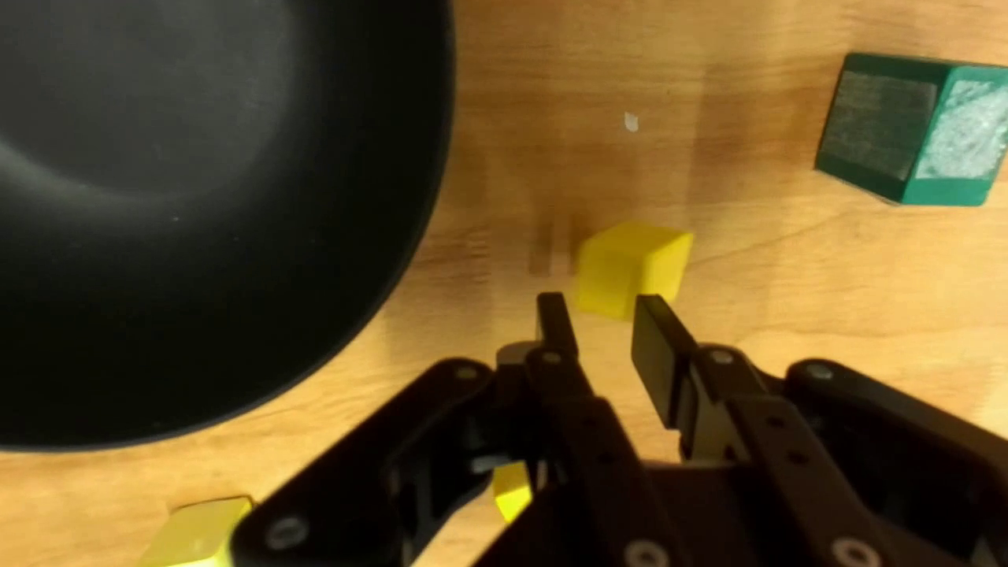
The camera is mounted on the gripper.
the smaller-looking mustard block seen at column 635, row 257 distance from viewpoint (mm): 170
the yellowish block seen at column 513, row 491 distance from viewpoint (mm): 222
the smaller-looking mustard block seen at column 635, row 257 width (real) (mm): 33
